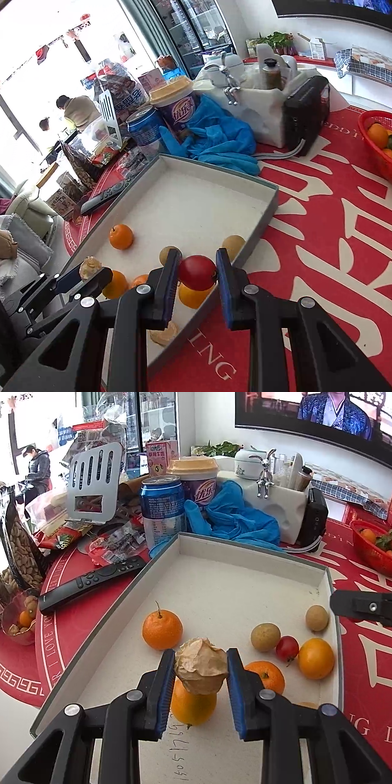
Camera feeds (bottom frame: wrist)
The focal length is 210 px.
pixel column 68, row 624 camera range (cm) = 21.7
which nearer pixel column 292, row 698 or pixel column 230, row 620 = pixel column 292, row 698
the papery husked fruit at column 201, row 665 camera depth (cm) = 9.9
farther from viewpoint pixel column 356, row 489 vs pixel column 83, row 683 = pixel column 356, row 489
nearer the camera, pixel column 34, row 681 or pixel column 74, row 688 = pixel column 74, row 688
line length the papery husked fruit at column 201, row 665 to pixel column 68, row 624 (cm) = 19.7
